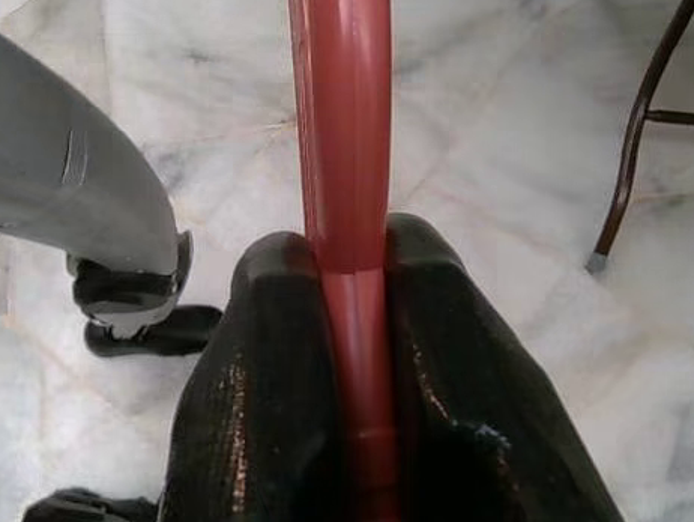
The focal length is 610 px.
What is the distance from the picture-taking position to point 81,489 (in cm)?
68.9

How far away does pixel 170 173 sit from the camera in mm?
926

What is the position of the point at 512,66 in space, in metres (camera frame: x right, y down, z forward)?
(0.293, -0.341, 1.108)

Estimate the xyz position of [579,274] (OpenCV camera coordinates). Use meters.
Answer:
(0.340, 0.022, 0.908)

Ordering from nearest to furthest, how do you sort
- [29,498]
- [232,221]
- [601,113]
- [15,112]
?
[15,112], [29,498], [232,221], [601,113]

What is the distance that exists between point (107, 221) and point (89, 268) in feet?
0.324

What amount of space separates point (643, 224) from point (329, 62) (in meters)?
0.989

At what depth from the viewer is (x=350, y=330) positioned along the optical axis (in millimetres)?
72

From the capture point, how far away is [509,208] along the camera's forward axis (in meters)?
0.958

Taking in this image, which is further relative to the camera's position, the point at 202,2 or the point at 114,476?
the point at 202,2

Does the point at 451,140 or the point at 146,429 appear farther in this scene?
the point at 451,140

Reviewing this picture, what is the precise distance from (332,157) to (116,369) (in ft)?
2.486

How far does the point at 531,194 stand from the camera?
97.0 centimetres

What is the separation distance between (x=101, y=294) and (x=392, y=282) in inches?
17.17

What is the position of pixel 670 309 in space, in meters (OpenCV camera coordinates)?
(0.461, 0.070, 0.888)

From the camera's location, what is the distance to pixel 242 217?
913mm

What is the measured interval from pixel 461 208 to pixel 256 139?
1.117 feet

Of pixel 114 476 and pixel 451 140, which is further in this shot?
pixel 451 140

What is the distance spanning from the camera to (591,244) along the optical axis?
0.931 m

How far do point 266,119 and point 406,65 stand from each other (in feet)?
0.991

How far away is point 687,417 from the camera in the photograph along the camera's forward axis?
81.3 cm

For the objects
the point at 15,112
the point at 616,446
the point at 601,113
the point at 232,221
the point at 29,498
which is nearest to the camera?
the point at 15,112

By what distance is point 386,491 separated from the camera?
6.7 cm
